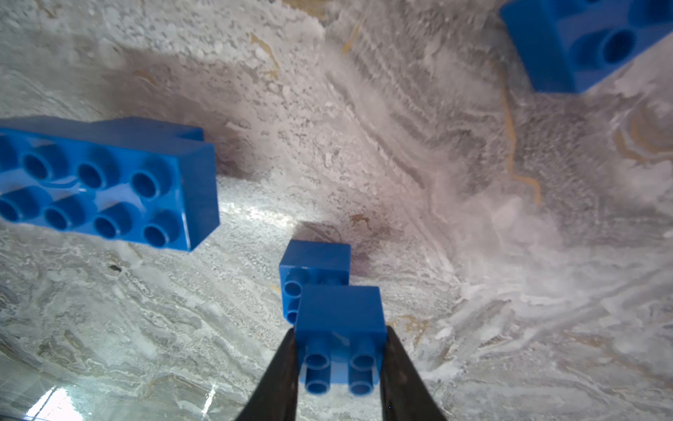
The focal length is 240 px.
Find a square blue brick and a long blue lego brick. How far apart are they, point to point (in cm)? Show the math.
Square blue brick: pixel (340, 328), depth: about 8.3 cm
Long blue lego brick: pixel (110, 179), depth: about 6.9 cm
Difference in the image plane: about 8.2 cm
Depth difference = 8.3 - 6.9 = 1.4 cm
Straight-line distance = sqrt(difference in the image plane^2 + depth difference^2) = sqrt(8.2^2 + 1.4^2) = 8.3 cm
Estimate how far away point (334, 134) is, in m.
0.10
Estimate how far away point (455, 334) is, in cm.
13.9
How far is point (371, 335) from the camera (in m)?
0.08
